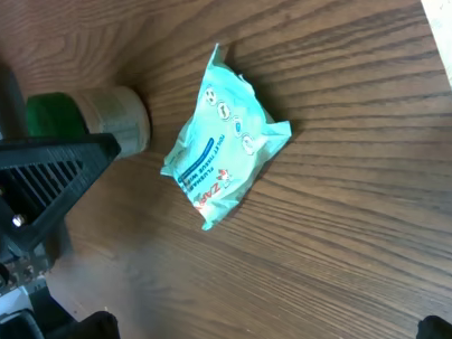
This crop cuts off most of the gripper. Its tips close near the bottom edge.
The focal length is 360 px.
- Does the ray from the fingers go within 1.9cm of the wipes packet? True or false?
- false
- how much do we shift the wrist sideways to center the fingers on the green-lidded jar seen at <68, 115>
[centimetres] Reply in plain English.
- 16.5cm to the left, roughly.
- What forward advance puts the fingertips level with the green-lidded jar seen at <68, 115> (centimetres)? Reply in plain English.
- About 21.5cm, forward only.
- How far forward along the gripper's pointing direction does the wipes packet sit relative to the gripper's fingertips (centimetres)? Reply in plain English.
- About 16.5cm along the axis.
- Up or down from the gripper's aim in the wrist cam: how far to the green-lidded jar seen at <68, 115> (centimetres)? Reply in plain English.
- 1.3cm up in the tool frame.
